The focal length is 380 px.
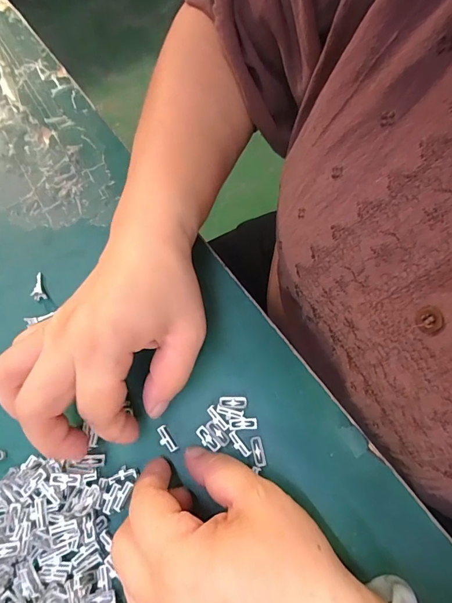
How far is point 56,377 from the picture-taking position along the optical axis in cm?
18.6

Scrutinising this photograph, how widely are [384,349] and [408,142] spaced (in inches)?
4.15

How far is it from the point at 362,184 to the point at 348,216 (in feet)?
0.058

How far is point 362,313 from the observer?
213 millimetres

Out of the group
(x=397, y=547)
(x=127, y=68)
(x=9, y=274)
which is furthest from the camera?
(x=127, y=68)

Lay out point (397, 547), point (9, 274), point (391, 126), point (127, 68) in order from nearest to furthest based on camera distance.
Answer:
point (391, 126) → point (397, 547) → point (9, 274) → point (127, 68)

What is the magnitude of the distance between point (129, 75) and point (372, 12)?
4.318 ft

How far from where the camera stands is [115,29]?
4.522 feet

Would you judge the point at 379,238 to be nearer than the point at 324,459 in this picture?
Yes

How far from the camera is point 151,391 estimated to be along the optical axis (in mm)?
211

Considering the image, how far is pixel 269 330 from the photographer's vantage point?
9.82 inches

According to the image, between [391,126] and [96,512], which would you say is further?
[96,512]

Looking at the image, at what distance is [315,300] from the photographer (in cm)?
24.2

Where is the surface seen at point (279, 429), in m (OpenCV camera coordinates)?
(0.032, 0.076, 0.228)

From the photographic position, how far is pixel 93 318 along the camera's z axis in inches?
7.11

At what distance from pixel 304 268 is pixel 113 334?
124mm

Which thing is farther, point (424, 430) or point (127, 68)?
point (127, 68)

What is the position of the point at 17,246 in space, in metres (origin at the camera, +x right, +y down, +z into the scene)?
(-0.151, -0.040, 0.277)

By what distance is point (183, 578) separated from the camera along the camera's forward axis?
14.8 cm

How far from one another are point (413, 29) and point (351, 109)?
3.9 centimetres

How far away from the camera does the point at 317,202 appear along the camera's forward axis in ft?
0.724

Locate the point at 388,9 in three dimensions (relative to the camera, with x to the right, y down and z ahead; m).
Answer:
(0.071, -0.128, 0.166)

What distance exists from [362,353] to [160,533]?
0.141 m
